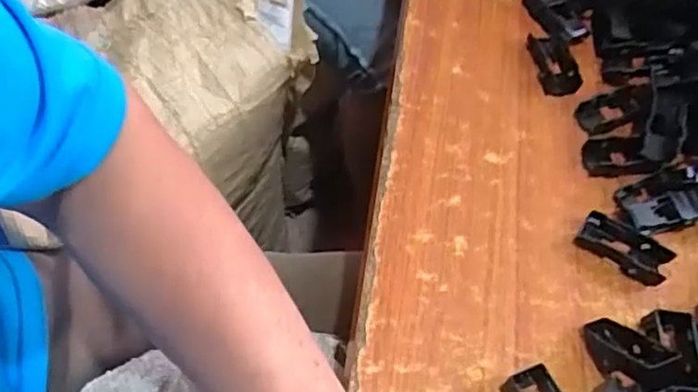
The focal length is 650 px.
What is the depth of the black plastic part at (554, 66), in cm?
47.1
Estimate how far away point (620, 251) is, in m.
0.40
